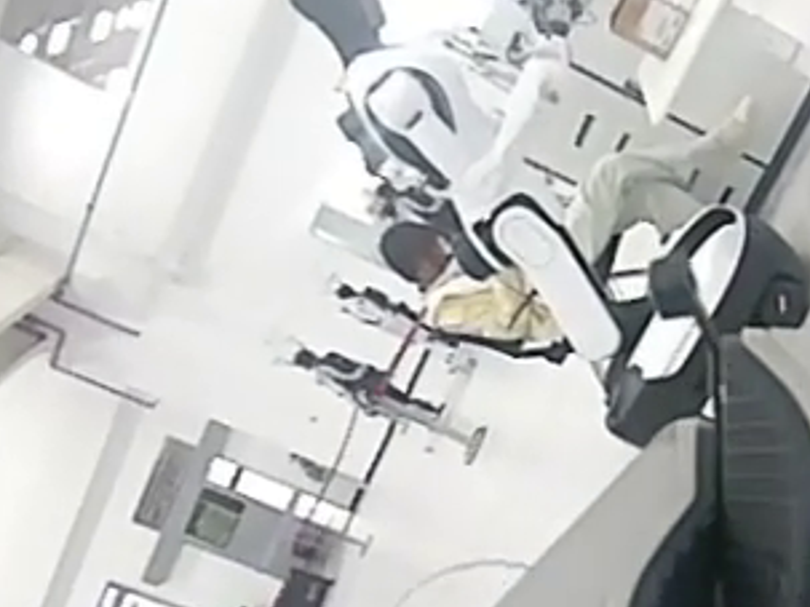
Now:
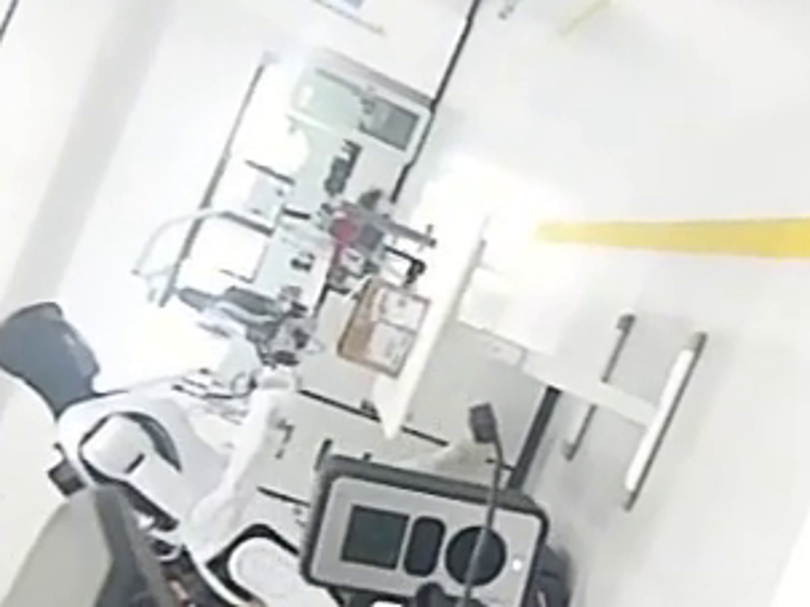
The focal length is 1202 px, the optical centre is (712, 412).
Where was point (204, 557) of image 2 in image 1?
[471, 219]
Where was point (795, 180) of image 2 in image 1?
out of view
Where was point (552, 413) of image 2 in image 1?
out of view
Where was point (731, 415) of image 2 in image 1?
out of view
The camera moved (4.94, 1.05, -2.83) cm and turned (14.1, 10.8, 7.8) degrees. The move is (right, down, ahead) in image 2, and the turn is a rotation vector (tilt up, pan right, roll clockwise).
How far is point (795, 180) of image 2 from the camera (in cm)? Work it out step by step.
In image 1: out of view, so can't triangulate
Depth ~ 289.6 cm
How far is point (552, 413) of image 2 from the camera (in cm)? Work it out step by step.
In image 1: out of view, so can't triangulate
Depth ~ 395.7 cm
